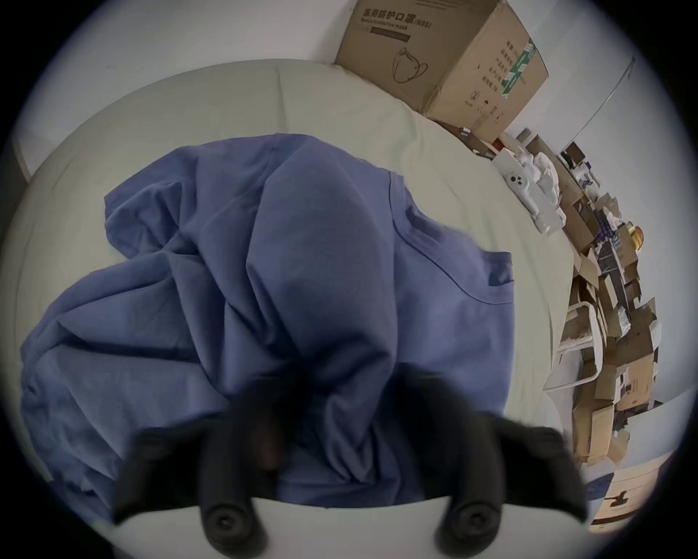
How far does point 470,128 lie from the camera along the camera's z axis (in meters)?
0.519

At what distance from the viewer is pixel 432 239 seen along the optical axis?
17.9 centimetres

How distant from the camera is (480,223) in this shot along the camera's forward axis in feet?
0.803

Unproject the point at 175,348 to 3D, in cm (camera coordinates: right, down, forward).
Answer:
(-10.3, 4.0, 9.0)

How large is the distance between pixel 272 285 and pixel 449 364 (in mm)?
136

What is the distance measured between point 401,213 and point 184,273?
0.179 meters

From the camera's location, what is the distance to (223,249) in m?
0.110

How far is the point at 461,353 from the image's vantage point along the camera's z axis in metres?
0.145

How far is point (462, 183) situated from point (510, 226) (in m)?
0.118

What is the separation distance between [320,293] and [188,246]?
0.339 ft

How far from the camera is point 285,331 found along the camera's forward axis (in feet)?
0.332

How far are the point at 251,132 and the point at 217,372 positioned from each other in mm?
253

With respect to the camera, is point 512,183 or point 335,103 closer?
point 335,103

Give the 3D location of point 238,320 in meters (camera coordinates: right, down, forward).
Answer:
(-0.060, 0.022, 0.101)

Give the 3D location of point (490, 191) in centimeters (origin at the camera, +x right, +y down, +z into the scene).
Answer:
(27.6, -17.3, 32.0)

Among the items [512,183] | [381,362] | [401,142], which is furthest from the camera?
[512,183]

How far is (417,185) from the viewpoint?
0.755ft

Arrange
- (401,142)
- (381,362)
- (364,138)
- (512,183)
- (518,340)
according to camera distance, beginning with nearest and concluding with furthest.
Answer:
(381,362), (518,340), (364,138), (401,142), (512,183)

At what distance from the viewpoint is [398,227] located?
0.173m

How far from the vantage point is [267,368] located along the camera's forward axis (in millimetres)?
97

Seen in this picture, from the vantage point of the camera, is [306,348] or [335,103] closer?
[306,348]

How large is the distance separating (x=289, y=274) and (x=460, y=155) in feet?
1.495

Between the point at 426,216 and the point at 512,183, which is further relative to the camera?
the point at 512,183
